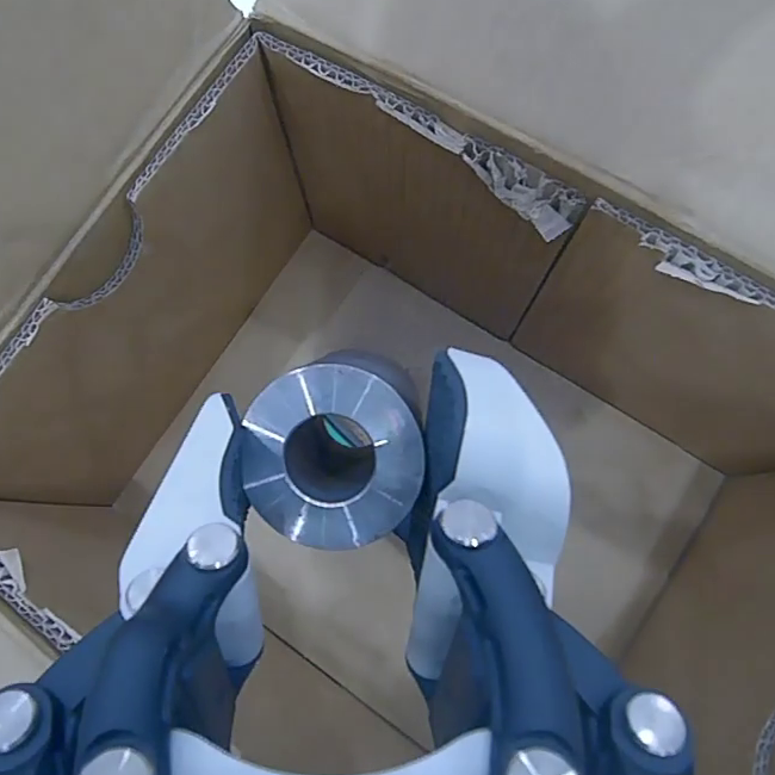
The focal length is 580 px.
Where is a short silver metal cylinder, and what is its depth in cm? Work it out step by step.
Location: (334, 458)
Endpoints: (243, 451), (423, 451)
Size in pixels = 423 - 243 = 180 px
Real size ≈ 3.5 cm
Distance from the camera = focal length · real size / size in pixels = 580 · 3.5 / 180 = 11.3 cm
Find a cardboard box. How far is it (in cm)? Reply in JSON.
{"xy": [605, 86], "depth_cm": 18.9}
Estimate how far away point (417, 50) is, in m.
0.206
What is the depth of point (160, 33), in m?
0.216
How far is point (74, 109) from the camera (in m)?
0.207
